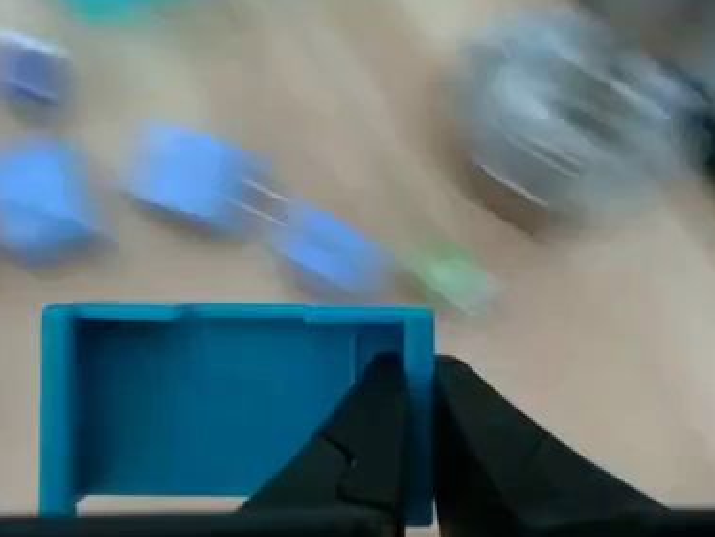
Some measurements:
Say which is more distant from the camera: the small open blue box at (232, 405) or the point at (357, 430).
The small open blue box at (232, 405).
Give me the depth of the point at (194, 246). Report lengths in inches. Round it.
13in.
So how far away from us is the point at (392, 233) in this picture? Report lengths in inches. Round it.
14in.
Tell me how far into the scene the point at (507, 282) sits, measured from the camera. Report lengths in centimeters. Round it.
35cm.
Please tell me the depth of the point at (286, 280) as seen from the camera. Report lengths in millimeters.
339mm.
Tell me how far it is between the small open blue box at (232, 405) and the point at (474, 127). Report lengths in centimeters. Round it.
27cm.
